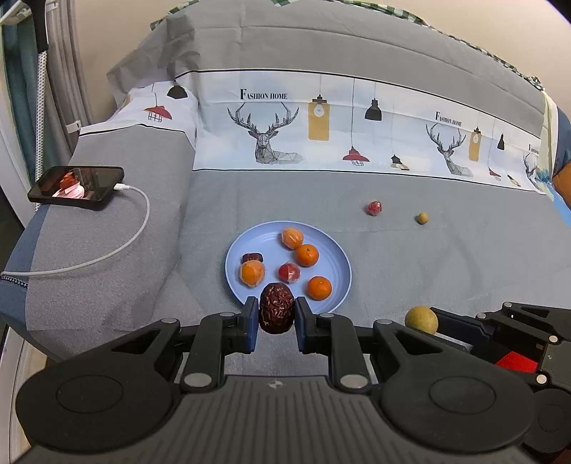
the phone z-depth - 274 mm
the orange fruit near (320, 289) measured width - 37 mm
depth reading for the orange fruit near (320, 289) - 378 mm
the dark red wrinkled date near (276, 298) vs the blue plate nearer - the dark red wrinkled date
